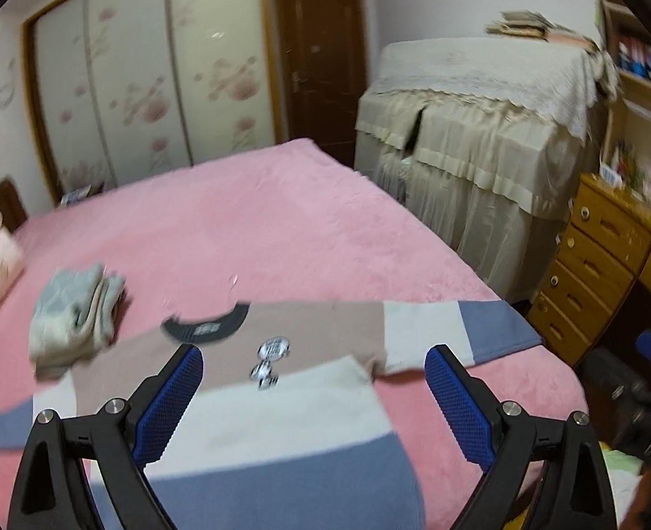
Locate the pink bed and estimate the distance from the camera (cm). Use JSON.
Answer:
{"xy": [265, 231], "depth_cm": 73.1}

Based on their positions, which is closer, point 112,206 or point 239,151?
point 112,206

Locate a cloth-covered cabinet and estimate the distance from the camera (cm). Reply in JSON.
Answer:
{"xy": [483, 140], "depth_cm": 90.7}

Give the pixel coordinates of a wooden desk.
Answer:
[597,256]

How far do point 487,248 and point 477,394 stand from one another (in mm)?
1168

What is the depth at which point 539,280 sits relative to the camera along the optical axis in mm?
1043

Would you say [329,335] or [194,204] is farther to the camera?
[194,204]

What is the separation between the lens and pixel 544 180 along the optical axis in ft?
2.38

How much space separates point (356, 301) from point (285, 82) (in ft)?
8.74

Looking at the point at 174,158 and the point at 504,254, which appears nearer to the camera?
the point at 504,254

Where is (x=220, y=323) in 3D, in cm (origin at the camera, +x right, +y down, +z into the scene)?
(-19.0, 10.5, 48.2)

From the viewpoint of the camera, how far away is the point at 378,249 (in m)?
0.63

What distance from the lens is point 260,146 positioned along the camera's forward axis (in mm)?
2107

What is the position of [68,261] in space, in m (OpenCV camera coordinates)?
(-0.947, -0.015, 0.727)

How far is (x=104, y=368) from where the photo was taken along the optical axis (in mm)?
371

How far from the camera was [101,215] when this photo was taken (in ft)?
3.42

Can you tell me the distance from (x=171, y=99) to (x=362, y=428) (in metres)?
2.30

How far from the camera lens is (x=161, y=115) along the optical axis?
168.3 centimetres

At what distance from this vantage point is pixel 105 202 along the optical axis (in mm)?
1183

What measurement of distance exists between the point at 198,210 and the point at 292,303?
0.61 meters
